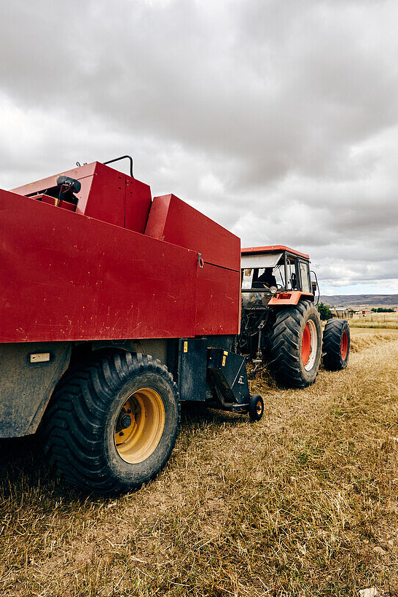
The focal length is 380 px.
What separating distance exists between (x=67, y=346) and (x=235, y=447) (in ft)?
6.13

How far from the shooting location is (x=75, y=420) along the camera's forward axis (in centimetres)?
230

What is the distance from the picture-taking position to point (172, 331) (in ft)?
10.3

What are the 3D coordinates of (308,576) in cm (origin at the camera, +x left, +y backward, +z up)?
(-51, -174, -129)

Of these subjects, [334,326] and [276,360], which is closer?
[276,360]

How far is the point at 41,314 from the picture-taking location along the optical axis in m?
2.12

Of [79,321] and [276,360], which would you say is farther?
[276,360]

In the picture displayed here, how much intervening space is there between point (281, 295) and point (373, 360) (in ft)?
14.7

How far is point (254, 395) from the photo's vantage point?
4.25 meters

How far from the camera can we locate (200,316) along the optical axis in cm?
362

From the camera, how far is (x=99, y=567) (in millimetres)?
1837

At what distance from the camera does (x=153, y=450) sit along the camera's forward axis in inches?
110

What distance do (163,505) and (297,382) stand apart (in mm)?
3574

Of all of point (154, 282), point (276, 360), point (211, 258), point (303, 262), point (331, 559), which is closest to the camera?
point (331, 559)

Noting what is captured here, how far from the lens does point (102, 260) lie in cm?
248

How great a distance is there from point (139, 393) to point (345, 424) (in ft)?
7.55

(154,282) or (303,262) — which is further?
(303,262)

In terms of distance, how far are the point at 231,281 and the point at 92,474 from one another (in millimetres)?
2559

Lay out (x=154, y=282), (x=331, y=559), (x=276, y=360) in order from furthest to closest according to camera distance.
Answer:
(x=276, y=360) → (x=154, y=282) → (x=331, y=559)

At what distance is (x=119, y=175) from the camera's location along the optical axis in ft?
9.88

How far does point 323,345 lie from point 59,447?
6.08 m

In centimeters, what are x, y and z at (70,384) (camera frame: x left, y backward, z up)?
(80, -240, -54)

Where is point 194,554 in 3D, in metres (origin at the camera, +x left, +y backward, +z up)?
(0.02, -1.90, -1.29)
